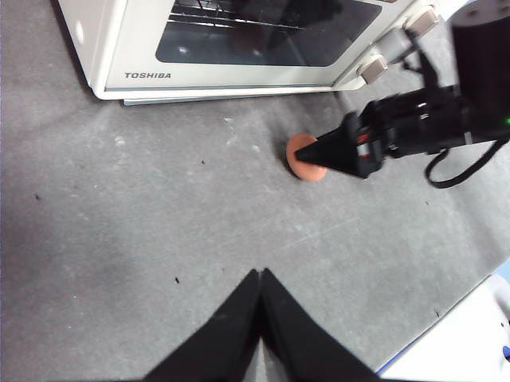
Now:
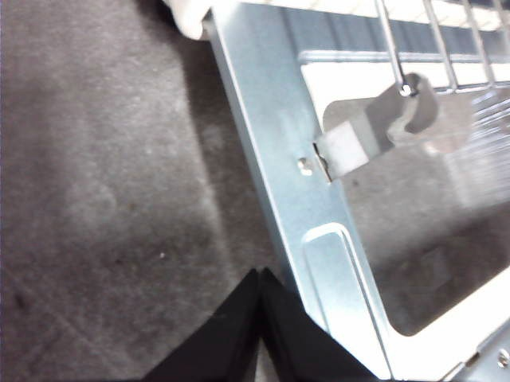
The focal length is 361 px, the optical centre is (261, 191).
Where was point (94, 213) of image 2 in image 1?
[71, 170]
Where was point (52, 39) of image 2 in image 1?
[52, 107]
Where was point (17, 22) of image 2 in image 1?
[38, 101]
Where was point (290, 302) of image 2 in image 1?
on the gripper
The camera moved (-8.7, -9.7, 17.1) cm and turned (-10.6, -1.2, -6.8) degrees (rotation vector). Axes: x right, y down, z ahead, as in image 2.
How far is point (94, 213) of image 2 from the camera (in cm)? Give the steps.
In image 1: (71, 170)
Lens distortion: small
Corrected for the turn = (71, 170) rotated by (10.6, 1.2, 6.8) degrees = (82, 79)
Shift in y = 79 - 213 = -134 px
Pixels from centre = 79 - 191 = -112 px
Depth = (focal length × move down - pixels from centre × move ahead) / shift = (361 × (-9.7) - (-112) × 17.1) / (-134) = (-3501.7 - (-1915.2)) / (-134) = -1586.5 / (-134) = 11.8 cm
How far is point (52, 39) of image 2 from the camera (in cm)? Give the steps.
In image 1: (52, 107)
Lens distortion: small
Corrected for the turn = (52, 107) rotated by (10.6, 1.2, 6.8) degrees = (64, 8)
Shift in y = 8 - 39 = -31 px
Pixels from centre = 8 - 191 = -183 px
Depth = (focal length × move down - pixels from centre × move ahead) / shift = (361 × (-9.7) - (-183) × 17.1) / (-31) = (-3501.7 - (-3129.3)) / (-31) = -372.4 / (-31) = 12.0 cm
